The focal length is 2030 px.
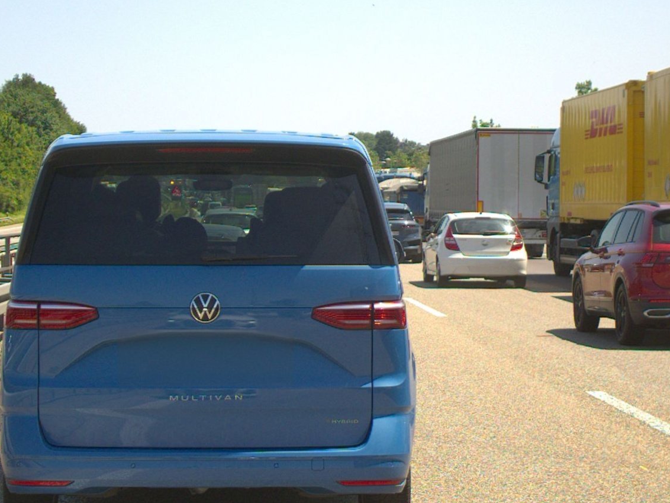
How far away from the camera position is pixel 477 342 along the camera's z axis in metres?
23.0

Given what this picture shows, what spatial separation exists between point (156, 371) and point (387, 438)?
107cm

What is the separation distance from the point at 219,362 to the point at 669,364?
12188mm

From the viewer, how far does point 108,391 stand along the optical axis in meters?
8.76

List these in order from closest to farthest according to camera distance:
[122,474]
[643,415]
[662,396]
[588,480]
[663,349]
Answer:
[122,474] < [588,480] < [643,415] < [662,396] < [663,349]

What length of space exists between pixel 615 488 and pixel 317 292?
3.11 m

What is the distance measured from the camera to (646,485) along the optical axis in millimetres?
11351

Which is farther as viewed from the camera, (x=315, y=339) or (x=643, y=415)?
(x=643, y=415)

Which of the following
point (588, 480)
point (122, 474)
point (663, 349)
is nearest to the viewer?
point (122, 474)

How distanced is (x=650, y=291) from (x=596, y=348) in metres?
0.92

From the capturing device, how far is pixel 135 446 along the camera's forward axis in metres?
8.75

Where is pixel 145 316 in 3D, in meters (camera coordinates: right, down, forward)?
(-0.81, 0.28, 8.70)

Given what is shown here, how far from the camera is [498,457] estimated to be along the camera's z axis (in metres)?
12.6

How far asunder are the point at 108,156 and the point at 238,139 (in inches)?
26.0

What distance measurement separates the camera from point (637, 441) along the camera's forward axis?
1353 centimetres

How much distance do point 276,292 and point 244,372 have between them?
379mm

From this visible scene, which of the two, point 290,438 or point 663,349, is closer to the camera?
point 290,438

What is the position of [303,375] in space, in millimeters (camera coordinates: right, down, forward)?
(-135, 537, 8824)

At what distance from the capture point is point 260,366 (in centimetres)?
882

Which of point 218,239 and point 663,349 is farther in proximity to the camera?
point 663,349

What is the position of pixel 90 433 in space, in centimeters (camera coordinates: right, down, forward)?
(-106, 78, 875)

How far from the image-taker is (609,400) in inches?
647

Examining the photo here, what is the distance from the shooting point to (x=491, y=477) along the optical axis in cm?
1168
